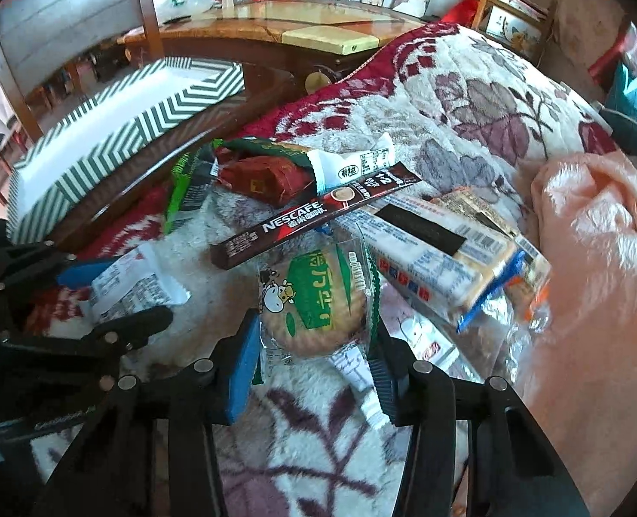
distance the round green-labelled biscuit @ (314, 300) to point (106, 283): 13.7 centimeters
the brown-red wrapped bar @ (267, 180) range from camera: 16.9 centimeters
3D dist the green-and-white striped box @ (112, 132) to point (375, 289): 26.2 centimeters
